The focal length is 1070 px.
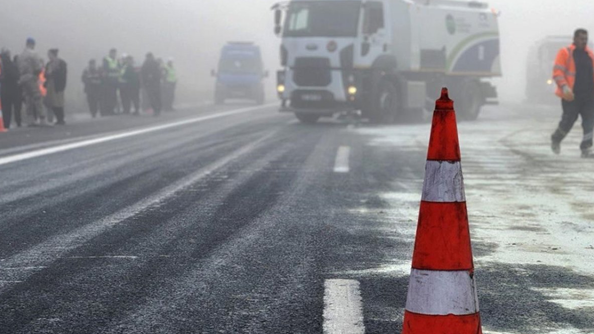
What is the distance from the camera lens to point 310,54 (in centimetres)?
2303

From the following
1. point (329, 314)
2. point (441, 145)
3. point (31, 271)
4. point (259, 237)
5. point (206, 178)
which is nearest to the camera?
point (441, 145)

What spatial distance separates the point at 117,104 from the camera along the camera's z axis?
2997cm

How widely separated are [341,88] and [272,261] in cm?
1725

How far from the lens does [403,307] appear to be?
15.6 feet

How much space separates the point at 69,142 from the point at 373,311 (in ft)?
39.5

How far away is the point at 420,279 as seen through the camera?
140 inches

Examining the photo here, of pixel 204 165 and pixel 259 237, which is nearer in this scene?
pixel 259 237

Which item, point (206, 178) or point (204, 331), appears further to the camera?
point (206, 178)

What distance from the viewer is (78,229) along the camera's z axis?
23.2 ft

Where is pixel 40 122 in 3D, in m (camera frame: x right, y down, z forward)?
(-5.17, -0.90, 21.45)

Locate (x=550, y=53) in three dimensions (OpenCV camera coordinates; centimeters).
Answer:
(1102, -496, 4638)

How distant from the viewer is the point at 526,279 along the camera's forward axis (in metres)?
5.53

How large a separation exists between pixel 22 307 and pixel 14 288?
432mm

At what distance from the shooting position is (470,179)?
36.6 ft

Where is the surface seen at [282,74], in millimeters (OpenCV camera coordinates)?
(-332, -2063, 23813)

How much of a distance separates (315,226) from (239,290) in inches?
89.9

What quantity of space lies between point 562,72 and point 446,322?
446 inches

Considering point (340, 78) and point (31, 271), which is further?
point (340, 78)

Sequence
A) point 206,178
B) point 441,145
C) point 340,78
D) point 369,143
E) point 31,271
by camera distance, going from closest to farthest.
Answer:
point 441,145
point 31,271
point 206,178
point 369,143
point 340,78

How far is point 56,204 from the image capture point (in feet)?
27.6

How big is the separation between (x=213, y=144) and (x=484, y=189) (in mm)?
6474

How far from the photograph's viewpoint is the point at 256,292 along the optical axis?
198 inches
